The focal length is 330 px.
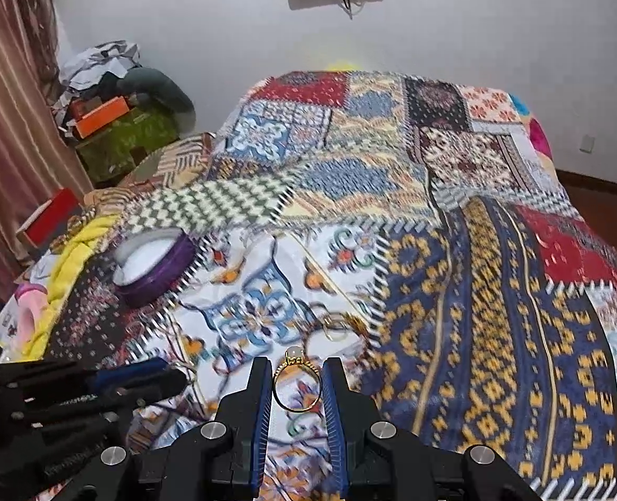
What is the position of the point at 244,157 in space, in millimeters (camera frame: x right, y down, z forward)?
(-125, -187, 622)

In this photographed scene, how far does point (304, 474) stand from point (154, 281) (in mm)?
238

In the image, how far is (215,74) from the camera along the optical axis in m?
1.502

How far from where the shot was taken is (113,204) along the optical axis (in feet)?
2.849

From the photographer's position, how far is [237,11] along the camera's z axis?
1.231 m

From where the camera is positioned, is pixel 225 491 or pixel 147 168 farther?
pixel 147 168

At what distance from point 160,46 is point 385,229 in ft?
5.918

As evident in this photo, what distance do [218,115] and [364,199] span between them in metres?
1.599

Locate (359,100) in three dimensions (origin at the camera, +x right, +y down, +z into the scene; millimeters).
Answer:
(122, -355, 706)

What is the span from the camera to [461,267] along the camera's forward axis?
0.228m

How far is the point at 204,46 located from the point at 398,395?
5.838 ft

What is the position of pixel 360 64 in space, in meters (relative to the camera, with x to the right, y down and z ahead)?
(0.247, -0.866, 1.318)

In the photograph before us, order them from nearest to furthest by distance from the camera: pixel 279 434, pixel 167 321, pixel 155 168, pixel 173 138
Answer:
pixel 279 434
pixel 167 321
pixel 155 168
pixel 173 138

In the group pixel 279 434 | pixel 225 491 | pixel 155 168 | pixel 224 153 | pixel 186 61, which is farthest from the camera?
pixel 186 61

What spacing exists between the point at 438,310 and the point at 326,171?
27.3cm

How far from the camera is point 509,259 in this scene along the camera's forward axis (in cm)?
21.5

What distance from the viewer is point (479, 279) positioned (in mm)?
208

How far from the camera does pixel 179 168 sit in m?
1.076

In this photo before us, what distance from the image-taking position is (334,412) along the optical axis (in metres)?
0.084

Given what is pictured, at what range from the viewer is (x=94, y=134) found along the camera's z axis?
4.341ft

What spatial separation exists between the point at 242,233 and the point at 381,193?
0.556ft

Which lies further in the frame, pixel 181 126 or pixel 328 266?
pixel 181 126

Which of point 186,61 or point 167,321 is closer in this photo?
point 167,321
